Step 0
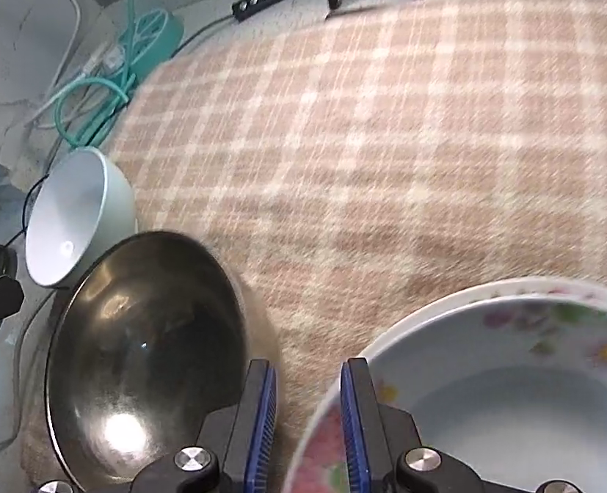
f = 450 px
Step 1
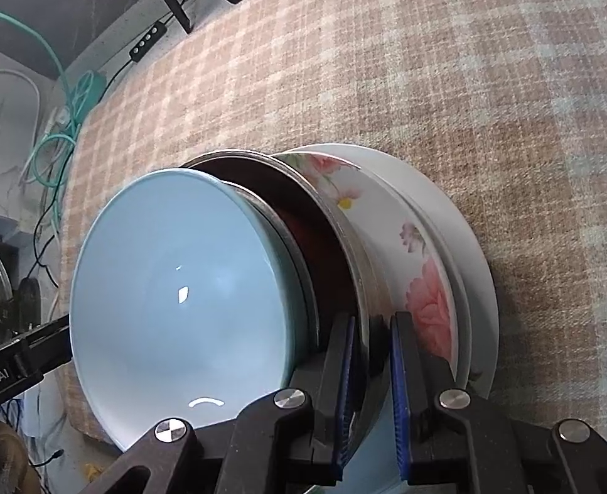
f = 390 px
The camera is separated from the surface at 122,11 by 19.3 inches.
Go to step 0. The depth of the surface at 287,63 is 13.4 inches.
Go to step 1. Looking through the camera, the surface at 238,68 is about 12.3 inches away.
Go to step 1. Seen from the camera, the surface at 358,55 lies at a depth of 9.6 inches.
